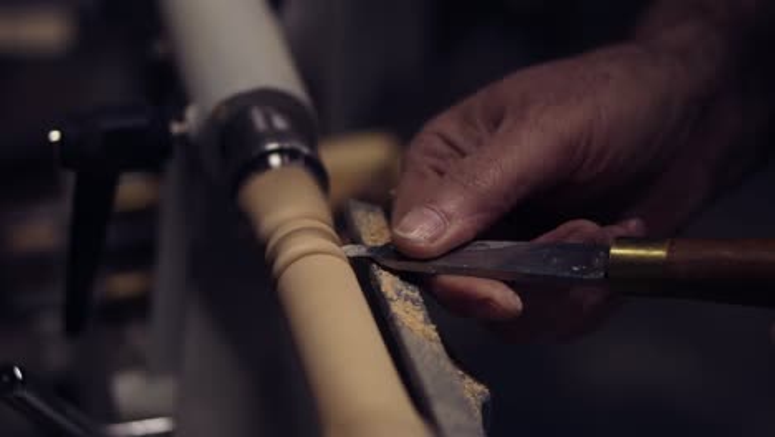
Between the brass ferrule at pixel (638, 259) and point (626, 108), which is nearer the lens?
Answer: the brass ferrule at pixel (638, 259)
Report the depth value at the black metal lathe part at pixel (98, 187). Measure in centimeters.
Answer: 68.1 cm
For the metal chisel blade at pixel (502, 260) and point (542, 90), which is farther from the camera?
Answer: point (542, 90)
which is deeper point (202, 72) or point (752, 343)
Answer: point (752, 343)
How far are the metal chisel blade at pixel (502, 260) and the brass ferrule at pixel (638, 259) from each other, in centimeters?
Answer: 5.2 cm
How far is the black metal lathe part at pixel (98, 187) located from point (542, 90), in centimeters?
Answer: 19.7 cm
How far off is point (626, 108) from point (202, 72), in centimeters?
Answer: 19.5 cm
